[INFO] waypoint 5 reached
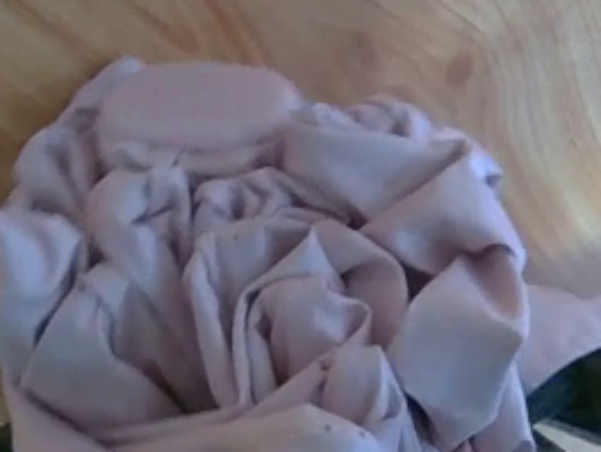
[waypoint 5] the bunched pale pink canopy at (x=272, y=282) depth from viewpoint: 11.1cm
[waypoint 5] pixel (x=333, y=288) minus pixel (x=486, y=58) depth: -4.2cm
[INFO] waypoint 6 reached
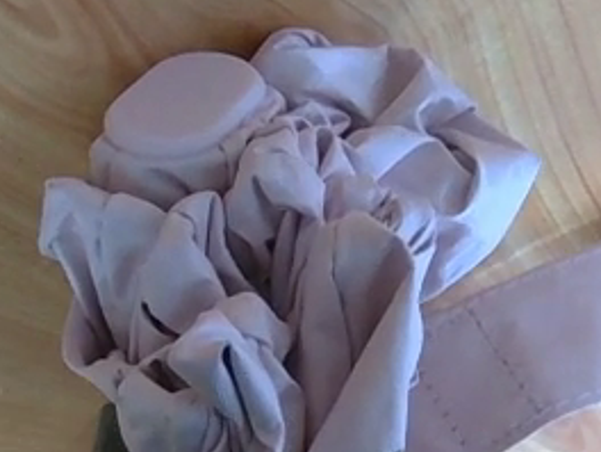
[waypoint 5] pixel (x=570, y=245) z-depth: 19.2cm
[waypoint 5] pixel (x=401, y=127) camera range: 12.4cm
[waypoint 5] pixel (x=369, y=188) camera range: 11.8cm
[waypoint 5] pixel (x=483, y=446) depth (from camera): 11.8cm
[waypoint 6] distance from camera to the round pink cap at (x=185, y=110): 11.7cm
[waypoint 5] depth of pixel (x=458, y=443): 11.5cm
